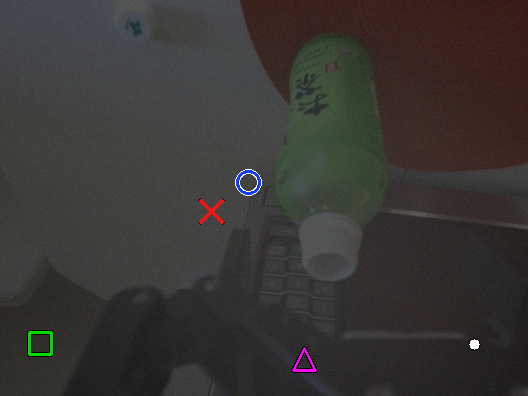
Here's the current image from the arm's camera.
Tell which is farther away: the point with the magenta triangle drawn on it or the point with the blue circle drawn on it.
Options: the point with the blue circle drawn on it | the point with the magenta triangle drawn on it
the point with the blue circle drawn on it
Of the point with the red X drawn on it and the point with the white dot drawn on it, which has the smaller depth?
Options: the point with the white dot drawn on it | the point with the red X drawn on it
the point with the white dot drawn on it
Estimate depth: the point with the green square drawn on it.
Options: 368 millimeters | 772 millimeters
772 millimeters
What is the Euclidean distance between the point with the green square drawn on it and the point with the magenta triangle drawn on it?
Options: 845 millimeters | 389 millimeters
845 millimeters
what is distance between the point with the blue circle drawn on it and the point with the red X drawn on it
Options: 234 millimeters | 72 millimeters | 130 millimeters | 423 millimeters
72 millimeters
